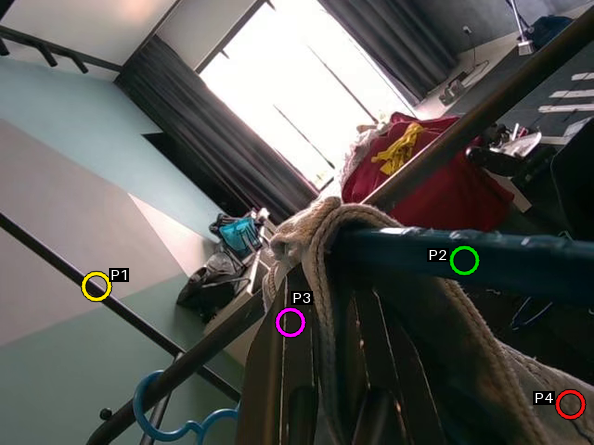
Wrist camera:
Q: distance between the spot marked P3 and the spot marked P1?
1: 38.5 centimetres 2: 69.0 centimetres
2

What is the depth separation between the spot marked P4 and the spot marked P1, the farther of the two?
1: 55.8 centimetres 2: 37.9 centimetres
1

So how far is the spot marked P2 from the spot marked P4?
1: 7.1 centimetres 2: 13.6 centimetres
1

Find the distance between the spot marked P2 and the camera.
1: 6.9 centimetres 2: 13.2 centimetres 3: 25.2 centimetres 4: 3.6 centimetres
1

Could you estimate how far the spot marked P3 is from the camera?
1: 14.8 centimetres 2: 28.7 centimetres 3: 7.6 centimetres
3

